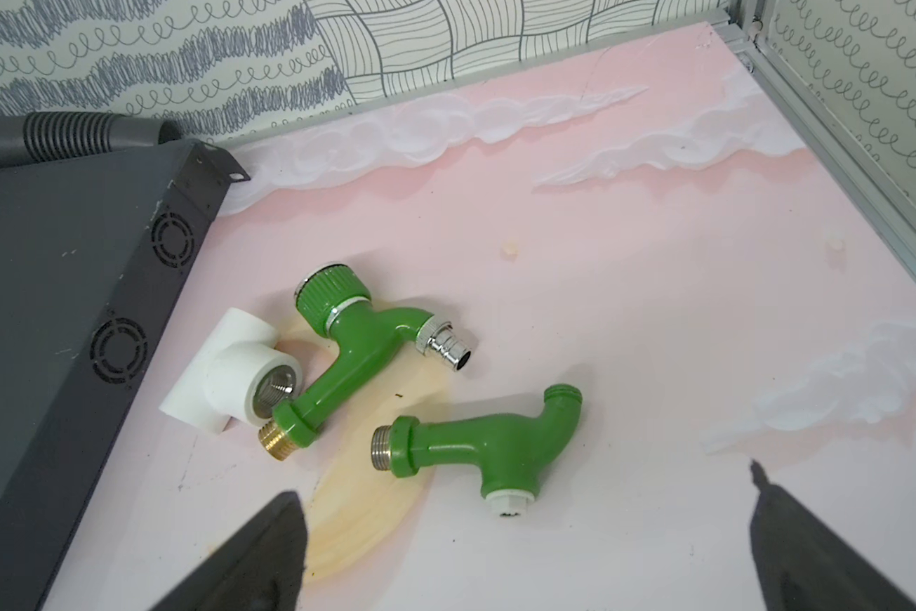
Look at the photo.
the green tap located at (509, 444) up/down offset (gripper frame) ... 9 cm down
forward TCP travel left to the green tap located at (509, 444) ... 10 cm
